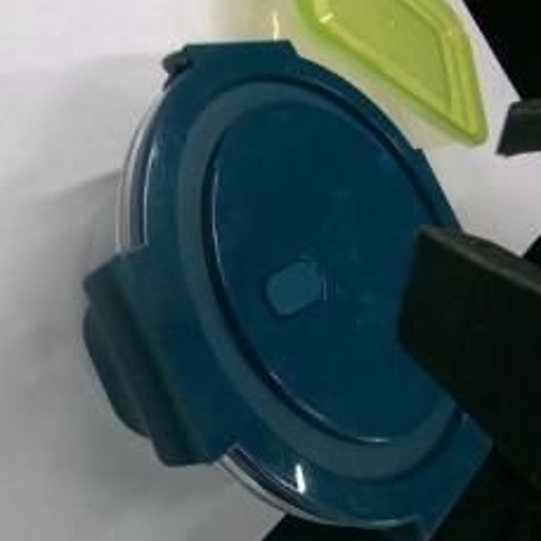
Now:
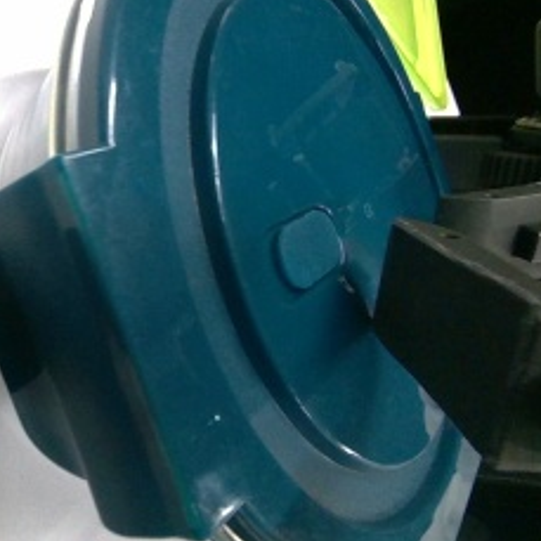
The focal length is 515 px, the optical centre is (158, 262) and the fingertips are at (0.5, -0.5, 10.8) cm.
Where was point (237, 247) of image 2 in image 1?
[233, 293]
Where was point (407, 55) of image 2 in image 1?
[437, 106]
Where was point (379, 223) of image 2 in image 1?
[362, 263]
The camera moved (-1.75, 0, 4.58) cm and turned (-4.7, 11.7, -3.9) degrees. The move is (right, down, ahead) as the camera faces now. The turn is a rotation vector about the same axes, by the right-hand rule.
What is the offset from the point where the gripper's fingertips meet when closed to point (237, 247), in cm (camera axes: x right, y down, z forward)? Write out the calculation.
In image 1: (233, 293)
Lens distortion: small
With the camera's turn undone = (233, 293) rotated by (4.7, -11.7, 3.9) degrees = (126, 252)
Disparity in x = 126 − 237 = -111 px
Pixels from centre = 126 − 158 = -32 px
Depth = (focal length × move right − pixels from centre × move ahead) ÷ disparity = (515 × (-1.75) − (-32) × 4.58) ÷ (-111) = (-901.25 − (-146.56)) ÷ (-111) = -754.69 ÷ (-111) = 6.8 cm
Right of the camera = (x − centre x) × depth ÷ focal length = (237 − 158) × 6.8 ÷ 515 = 1.0 cm
Down from the camera = (y − centre y) × depth ÷ focal length = (247 − 262) × 6.8 ÷ 515 = -0.2 cm
Offset = (right, down, depth) − fingertips = (1.0, -0.2, 6.8) − (0.5, -0.5, 10.8) = (0.5, 0.3, -4.0) cm
Would the fingertips close on that exact spot? maybe
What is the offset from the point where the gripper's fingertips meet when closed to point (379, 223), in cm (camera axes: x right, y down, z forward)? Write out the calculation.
In image 1: (362, 263)
Lens distortion: small
With the camera's turn undone = (362, 263) rotated by (4.7, -11.7, 3.9) degrees = (249, 231)
Disparity in x = 249 − 379 = -130 px
Pixels from centre = 249 − 158 = 91 px
Depth = (focal length × move right − pixels from centre × move ahead) ÷ disparity = (515 × (-1.75) − 91 × 4.58) ÷ (-130) = (-901.25 − 416.78) ÷ (-130) = -1318.03 ÷ (-130) = 10.1 cm
Right of the camera = (x − centre x) × depth ÷ focal length = (379 − 158) × 10.1 ÷ 515 = 4.3 cm
Down from the camera = (y − centre y) × depth ÷ focal length = (223 − 262) × 10.1 ÷ 515 = -0.8 cm
Offset = (right, down, depth) − fingertips = (4.3, -0.8, 10.1) − (0.5, -0.5, 10.8) = (3.8, -0.3, -0.7) cm
Would the fingertips close on that exact spot? maybe
